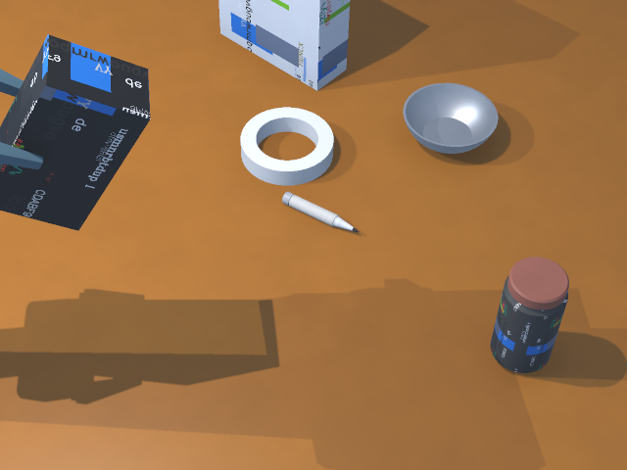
Is the distance from the camera to the box near (x=72, y=131) greater than the distance to the marker near (x=315, y=211)?
A) No B) Yes
Answer: A
Is the distance from the camera to the jar near (x=529, y=314) greater than the distance to the bowl near (x=450, y=117)?
A) Yes B) No
Answer: B
Is the distance from the camera to the spot at pixel (x=489, y=237) greater than the distance to the spot at pixel (x=504, y=315)?
A) No B) Yes
Answer: B
Is the distance from the camera to the spot at pixel (x=502, y=331) greater than the distance to the spot at pixel (x=448, y=138)?
A) Yes B) No
Answer: B
